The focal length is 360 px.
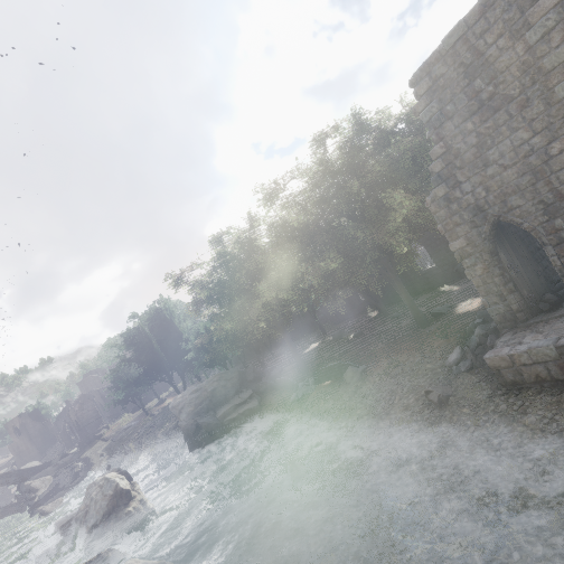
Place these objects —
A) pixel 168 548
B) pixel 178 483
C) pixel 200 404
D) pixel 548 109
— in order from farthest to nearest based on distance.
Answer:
pixel 200 404, pixel 178 483, pixel 168 548, pixel 548 109

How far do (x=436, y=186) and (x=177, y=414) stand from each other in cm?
2658

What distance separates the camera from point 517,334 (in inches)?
498

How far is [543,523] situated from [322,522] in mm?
6763

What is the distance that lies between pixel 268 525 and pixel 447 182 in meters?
14.8

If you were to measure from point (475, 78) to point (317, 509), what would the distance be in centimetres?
1544

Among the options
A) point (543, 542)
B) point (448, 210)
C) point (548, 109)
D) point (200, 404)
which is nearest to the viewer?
point (543, 542)

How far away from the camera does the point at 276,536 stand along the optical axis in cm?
1244

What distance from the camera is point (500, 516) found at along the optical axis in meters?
8.28

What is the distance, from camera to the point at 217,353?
3341 centimetres

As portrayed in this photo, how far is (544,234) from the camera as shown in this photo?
38.3ft

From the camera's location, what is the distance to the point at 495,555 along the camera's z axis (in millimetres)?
7535

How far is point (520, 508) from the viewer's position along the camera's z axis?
814 cm

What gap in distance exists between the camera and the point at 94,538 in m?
18.7

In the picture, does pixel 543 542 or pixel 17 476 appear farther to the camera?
pixel 17 476

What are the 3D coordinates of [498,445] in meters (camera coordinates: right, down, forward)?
(6.41, 4.88, 10.15)

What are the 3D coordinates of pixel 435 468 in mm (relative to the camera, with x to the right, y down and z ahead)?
(4851, 5907, 10775)

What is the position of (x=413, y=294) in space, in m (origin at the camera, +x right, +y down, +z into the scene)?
(11.71, 1.30, 31.75)

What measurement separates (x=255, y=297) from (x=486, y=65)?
1667cm

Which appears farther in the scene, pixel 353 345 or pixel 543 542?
pixel 353 345

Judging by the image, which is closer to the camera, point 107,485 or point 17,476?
point 107,485

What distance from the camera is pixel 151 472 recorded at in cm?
2841

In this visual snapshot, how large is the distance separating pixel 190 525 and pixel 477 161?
20475 mm
